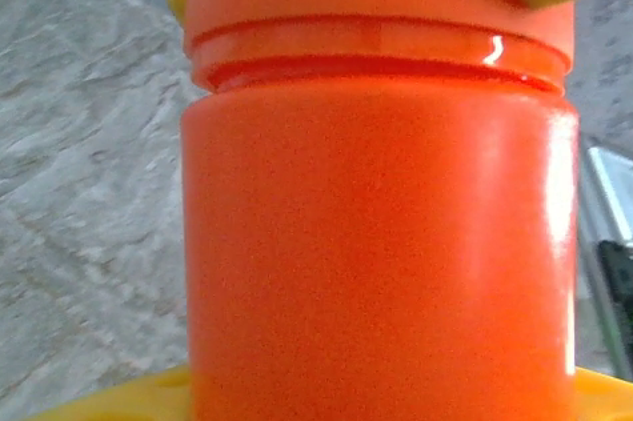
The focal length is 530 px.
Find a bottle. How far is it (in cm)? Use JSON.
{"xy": [381, 272], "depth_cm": 5.1}
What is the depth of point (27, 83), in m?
0.410
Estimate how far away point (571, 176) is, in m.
0.063
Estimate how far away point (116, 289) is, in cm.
32.3
